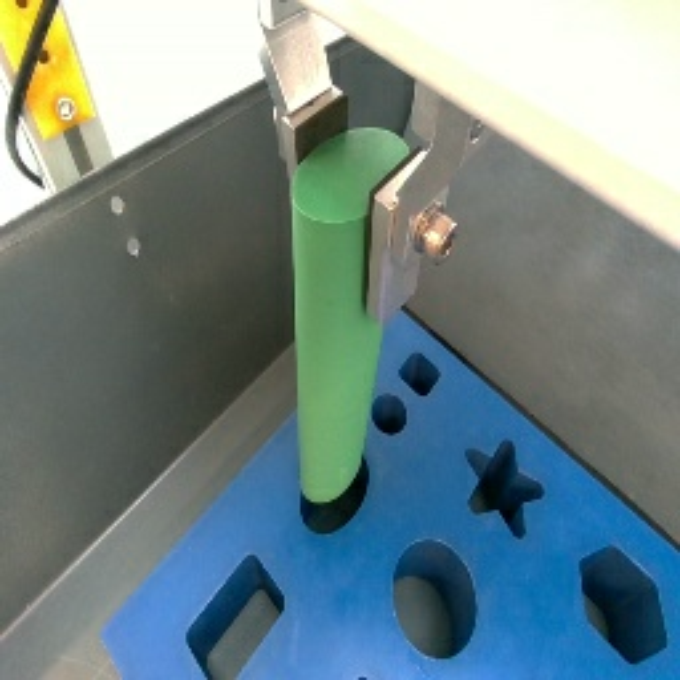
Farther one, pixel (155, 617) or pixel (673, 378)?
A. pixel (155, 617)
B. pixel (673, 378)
B
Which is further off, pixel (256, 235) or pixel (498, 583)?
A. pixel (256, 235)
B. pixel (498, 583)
A
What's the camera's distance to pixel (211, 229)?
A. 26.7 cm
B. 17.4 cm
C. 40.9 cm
A
